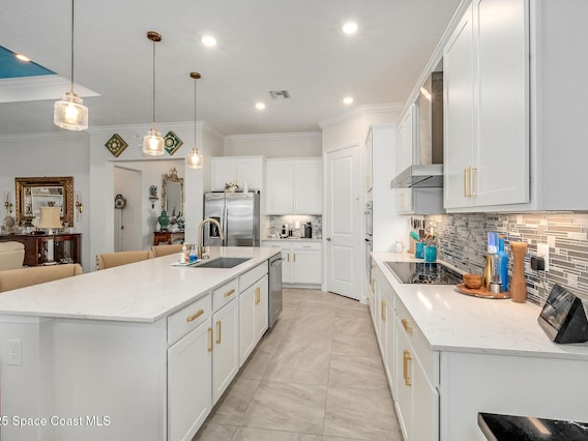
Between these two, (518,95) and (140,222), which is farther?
(140,222)

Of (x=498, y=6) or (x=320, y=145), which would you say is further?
(x=320, y=145)

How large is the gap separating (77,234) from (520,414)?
686 cm

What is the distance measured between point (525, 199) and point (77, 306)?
1.88 m

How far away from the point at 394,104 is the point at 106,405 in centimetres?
450

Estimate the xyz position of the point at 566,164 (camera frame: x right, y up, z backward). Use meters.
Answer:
(0.86, 0.18, -0.92)

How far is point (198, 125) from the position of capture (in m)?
5.17

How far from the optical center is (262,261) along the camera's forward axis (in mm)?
2784

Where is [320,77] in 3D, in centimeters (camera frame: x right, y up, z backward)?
(31, 168, -350)

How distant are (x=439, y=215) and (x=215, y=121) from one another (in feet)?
12.8

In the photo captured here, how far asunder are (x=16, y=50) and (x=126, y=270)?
260 centimetres

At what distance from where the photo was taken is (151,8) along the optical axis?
2359 mm

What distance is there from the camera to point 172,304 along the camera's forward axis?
1.40m

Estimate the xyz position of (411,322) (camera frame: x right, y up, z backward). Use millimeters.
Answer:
(547, -473, -1374)

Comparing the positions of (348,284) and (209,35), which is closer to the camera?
(209,35)

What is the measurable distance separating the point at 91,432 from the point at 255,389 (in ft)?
3.55

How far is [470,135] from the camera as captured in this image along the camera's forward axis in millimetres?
1390

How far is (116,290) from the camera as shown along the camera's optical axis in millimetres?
1686

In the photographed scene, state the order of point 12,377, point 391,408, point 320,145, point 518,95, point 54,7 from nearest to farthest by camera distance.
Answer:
1. point 518,95
2. point 12,377
3. point 391,408
4. point 54,7
5. point 320,145

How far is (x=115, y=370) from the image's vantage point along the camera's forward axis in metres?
1.39

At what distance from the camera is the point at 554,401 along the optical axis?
95cm

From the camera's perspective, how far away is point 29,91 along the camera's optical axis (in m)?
4.20

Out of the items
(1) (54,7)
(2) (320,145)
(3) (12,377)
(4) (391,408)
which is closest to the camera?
(3) (12,377)
